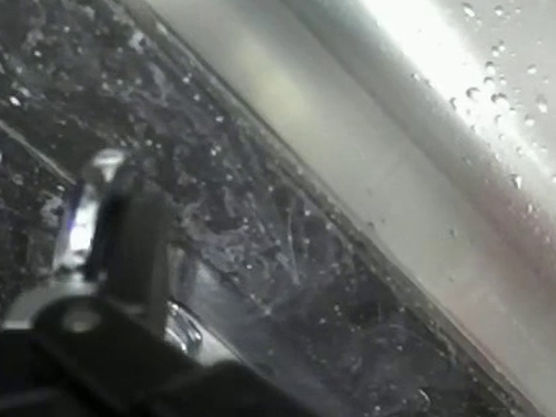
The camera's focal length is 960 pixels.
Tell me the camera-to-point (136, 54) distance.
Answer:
Approx. 23.4cm.
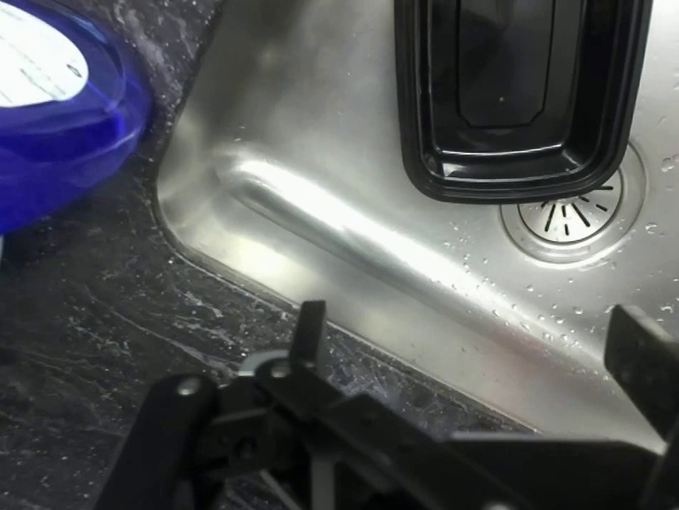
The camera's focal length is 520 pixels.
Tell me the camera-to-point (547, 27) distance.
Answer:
Approx. 35.3cm.
